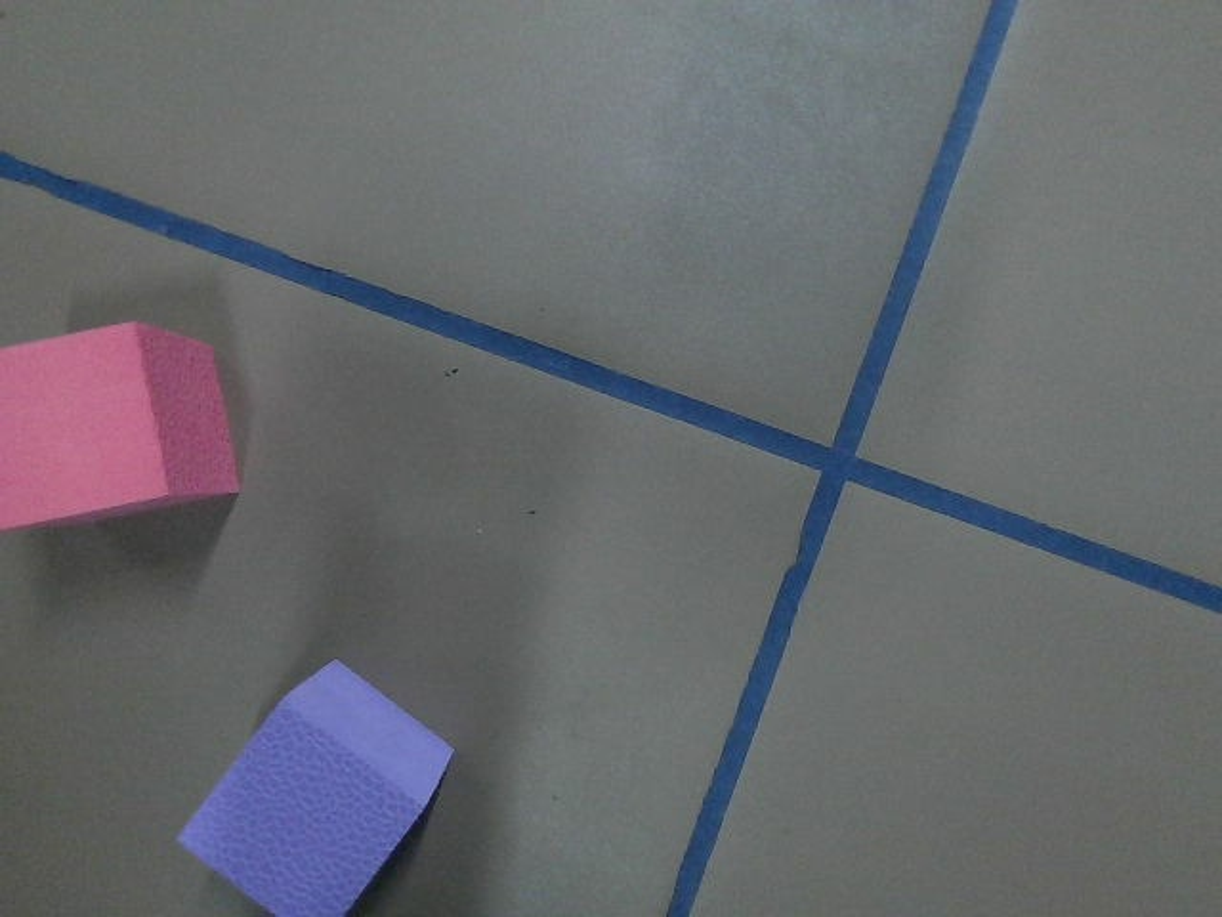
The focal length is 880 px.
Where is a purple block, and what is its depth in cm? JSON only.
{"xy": [337, 772], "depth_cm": 29.2}
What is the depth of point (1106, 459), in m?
0.350
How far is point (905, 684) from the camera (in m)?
0.350
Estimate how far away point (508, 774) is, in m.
0.350
